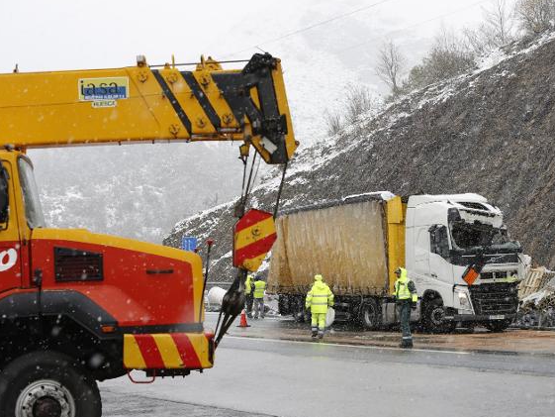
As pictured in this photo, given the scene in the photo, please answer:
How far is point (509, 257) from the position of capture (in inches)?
940

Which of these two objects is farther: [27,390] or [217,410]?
[217,410]

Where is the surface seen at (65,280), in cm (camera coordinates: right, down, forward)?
(-192, 66, 870)

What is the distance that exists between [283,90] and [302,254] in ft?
70.2

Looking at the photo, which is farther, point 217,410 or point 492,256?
point 492,256

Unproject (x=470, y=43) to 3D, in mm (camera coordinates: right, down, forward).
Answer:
(14064, -12045, 69438)

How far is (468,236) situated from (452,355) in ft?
23.0

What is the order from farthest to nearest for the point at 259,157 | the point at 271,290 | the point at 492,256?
1. the point at 271,290
2. the point at 492,256
3. the point at 259,157

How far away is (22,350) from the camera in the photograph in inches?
346

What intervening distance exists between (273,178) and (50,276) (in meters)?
53.8

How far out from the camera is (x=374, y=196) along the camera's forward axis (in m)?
26.3

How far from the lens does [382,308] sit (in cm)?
2604

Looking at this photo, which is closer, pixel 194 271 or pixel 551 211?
pixel 194 271

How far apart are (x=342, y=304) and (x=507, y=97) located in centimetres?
1992

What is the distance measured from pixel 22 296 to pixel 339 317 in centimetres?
2094

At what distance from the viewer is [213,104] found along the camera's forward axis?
9.63 metres

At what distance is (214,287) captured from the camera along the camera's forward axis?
42294 millimetres

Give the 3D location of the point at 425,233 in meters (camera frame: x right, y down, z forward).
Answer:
(3.83, 0.64, 24.58)

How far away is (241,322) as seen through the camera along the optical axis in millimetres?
30445

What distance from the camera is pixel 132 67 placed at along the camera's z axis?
965cm

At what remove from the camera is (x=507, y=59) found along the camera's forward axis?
48.7m

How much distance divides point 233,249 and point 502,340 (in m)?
13.2

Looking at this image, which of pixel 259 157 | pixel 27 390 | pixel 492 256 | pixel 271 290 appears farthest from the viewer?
pixel 271 290
